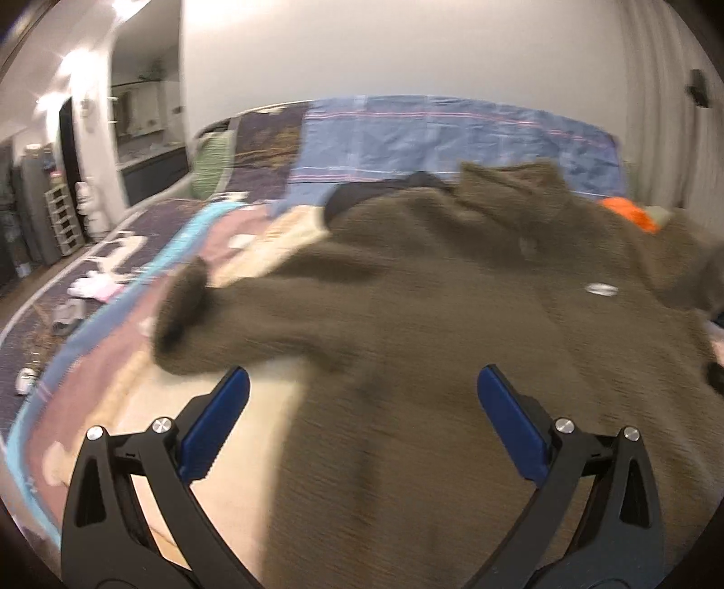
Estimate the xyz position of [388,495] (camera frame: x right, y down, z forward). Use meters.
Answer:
(0.018, 0.133, 0.142)

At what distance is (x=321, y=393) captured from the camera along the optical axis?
22.3 centimetres

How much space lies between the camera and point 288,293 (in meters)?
0.356

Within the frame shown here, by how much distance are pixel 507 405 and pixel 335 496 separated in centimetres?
13.2

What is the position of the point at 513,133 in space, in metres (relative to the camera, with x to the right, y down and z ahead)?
(0.632, -0.635, 0.905)

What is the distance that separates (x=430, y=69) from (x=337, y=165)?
0.648m

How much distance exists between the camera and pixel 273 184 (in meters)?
1.110

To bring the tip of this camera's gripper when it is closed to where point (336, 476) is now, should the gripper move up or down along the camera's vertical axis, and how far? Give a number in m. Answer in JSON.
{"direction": "down", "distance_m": 0.093}

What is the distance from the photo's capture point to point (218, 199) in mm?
1148

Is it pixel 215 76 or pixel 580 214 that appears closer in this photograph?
pixel 580 214

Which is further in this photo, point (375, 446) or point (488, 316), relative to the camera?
point (488, 316)

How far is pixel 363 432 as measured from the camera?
0.612 feet

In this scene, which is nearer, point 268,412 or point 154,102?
point 268,412

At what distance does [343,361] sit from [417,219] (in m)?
0.218

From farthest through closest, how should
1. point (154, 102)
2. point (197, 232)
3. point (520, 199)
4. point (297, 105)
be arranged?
point (154, 102) → point (297, 105) → point (197, 232) → point (520, 199)

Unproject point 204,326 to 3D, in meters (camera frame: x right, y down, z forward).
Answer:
(-0.206, 0.052, 0.326)

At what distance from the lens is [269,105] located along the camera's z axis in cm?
118.2

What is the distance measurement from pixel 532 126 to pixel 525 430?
128.7 cm

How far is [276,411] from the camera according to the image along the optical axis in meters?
0.226

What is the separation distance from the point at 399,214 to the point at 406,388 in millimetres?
232

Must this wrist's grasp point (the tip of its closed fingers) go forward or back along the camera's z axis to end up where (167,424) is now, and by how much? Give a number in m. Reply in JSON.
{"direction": "back", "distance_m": 0.068}

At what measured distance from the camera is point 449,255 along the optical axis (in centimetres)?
36.0

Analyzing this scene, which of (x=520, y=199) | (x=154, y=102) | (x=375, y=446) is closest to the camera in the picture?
(x=375, y=446)

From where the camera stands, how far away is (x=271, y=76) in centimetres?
110.6

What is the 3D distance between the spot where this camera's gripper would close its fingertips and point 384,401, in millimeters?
97

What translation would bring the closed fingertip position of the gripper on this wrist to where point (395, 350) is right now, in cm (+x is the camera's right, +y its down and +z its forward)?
(3.2, 2.3, 12.1)

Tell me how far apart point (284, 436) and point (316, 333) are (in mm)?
102
